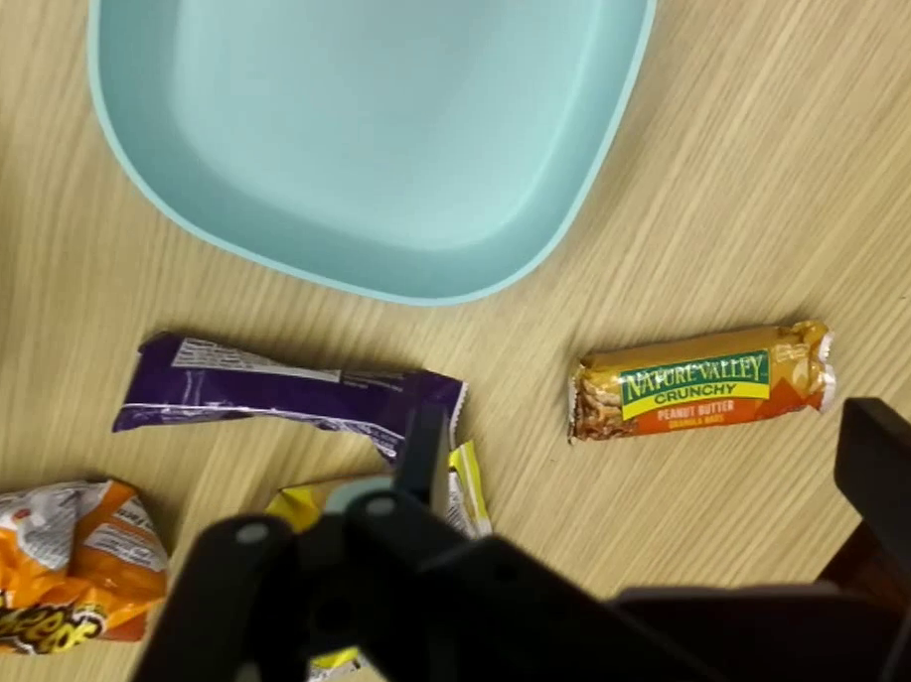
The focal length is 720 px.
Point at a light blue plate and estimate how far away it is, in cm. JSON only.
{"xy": [366, 137], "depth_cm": 29.5}
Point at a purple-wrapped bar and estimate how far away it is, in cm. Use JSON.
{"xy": [203, 380], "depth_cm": 30.3}
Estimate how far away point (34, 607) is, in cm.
31.9
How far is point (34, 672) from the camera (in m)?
0.404
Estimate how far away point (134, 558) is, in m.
0.320
